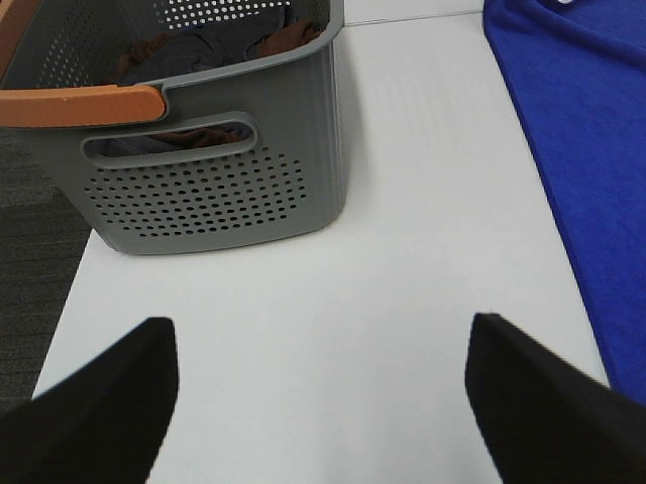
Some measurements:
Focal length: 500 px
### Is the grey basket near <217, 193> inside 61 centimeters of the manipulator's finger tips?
yes

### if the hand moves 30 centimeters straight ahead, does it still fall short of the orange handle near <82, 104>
no

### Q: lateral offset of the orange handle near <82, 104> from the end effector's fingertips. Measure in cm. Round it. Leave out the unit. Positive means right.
-14

